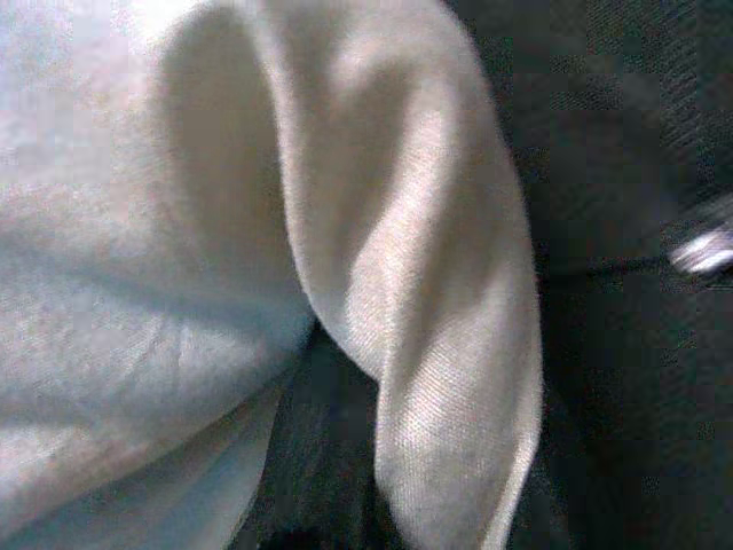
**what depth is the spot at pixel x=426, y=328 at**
0.06 m, roughly.

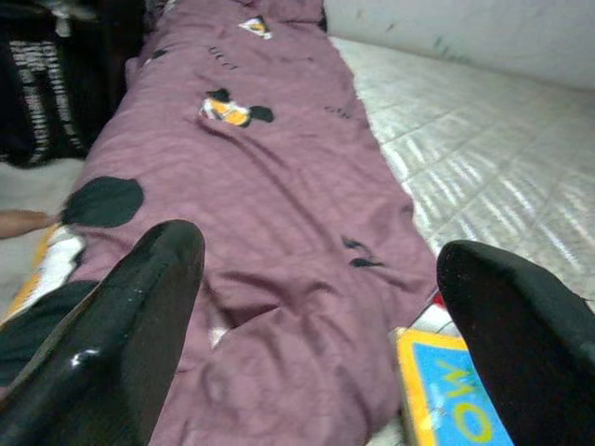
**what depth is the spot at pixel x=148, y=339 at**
0.07 m, roughly.

